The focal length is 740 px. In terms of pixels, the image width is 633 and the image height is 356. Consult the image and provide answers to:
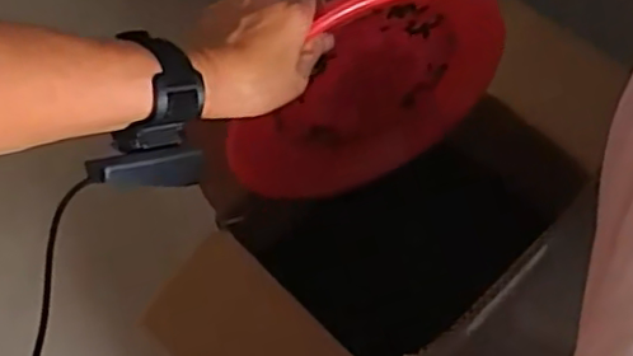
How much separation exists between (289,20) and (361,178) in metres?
0.261

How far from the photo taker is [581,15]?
0.835 meters

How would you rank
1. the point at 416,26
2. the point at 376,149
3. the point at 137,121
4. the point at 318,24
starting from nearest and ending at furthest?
the point at 137,121
the point at 318,24
the point at 416,26
the point at 376,149

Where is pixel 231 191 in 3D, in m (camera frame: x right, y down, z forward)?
(-0.076, 0.012, 0.675)

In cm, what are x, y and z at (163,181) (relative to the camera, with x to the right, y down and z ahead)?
(-9.9, 0.2, 48.1)

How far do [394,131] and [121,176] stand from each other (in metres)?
0.316

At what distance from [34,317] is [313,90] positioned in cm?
38.1

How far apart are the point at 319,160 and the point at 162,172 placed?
0.239 m

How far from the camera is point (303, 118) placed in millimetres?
649

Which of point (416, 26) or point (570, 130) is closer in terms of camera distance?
point (416, 26)

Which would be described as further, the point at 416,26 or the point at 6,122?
the point at 416,26

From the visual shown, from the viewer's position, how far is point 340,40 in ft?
1.917

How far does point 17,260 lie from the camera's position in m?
0.753

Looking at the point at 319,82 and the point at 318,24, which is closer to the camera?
the point at 318,24

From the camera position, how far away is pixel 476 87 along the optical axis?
2.260 ft

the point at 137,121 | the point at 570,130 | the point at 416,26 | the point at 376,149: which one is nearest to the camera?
the point at 137,121

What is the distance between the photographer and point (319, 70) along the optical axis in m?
0.595

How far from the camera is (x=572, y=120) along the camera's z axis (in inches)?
31.28

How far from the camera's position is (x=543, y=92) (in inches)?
31.27

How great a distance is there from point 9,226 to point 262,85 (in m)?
0.384

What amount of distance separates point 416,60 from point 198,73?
0.259 m

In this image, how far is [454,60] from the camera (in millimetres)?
666

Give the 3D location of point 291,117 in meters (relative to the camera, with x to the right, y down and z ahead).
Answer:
(-0.021, -0.052, 0.640)
